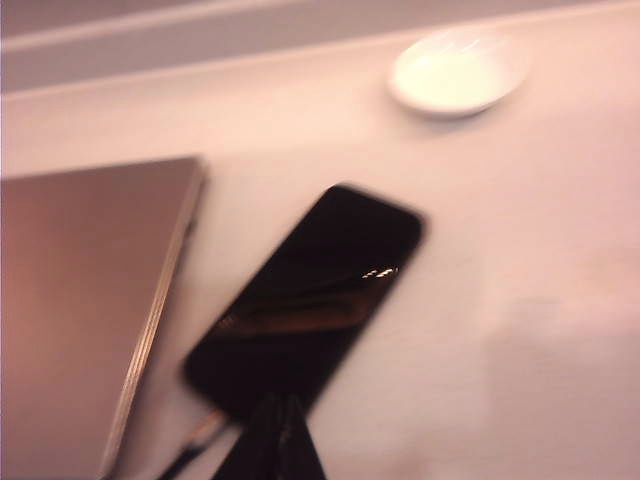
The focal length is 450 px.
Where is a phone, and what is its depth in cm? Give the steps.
Position in the image: (283, 335)
Edges: (225, 411), (390, 204)
Apparent size = √((390 − 225)² + (411 − 204)²) = 265 px
Actual size ≈ 16.2 cm
Distance = focal length × actual size / apparent size = 450 × 16.2 / 265 = 27.5 cm
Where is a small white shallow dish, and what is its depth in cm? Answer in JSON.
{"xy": [456, 72], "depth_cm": 38.4}
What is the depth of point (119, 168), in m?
0.366
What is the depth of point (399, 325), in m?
0.264
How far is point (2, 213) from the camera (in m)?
0.356
